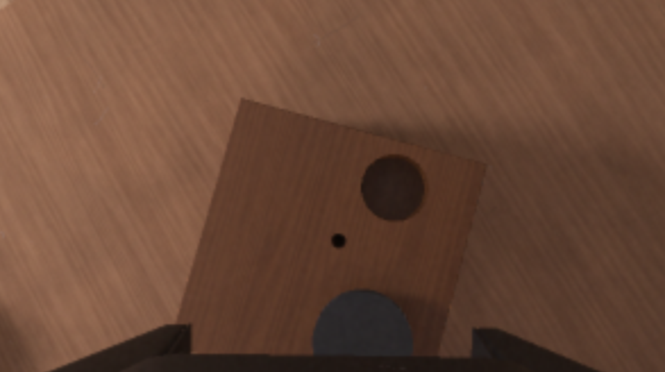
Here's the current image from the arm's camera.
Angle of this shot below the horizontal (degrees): 86 deg
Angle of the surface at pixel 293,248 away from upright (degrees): 90 deg
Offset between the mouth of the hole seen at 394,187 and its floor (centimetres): 1.9 centimetres
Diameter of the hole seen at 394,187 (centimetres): 2.9 centimetres
